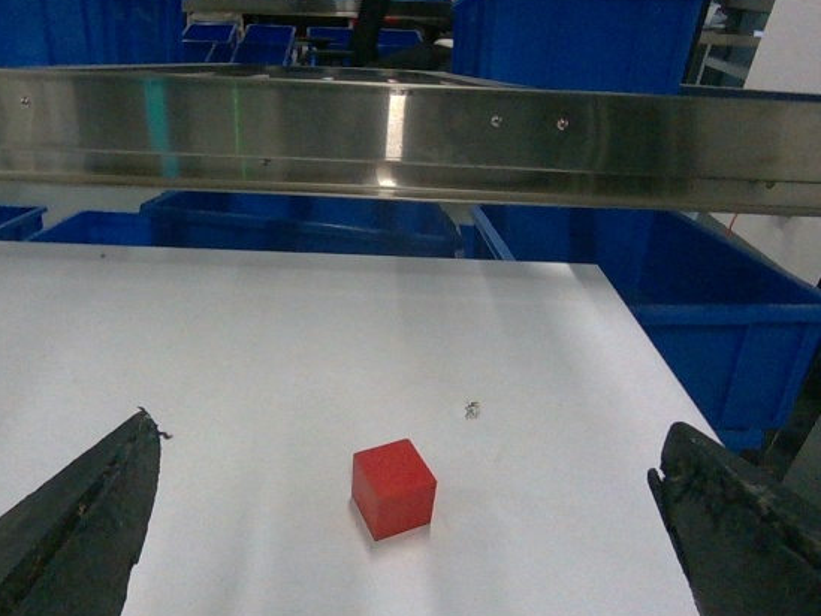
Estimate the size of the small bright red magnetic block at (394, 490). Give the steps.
Physical size ≈ 4.8 cm
Endpoints: (380, 446), (407, 531)
Size in pixels = √((407 − 380)² + (531 − 446)²) = 89 px
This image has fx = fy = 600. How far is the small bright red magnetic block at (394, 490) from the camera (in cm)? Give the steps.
Distance from the camera = focal length × physical size ÷ size in pixels = 600 × 4.8 ÷ 89 = 32.4 cm
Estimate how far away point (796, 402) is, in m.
0.78
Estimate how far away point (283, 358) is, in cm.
46.9
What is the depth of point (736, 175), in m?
0.54
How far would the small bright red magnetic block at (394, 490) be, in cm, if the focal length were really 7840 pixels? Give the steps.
Distance from the camera = focal length × physical size ÷ size in pixels = 7840 × 4.8 ÷ 89 = 422.8 cm
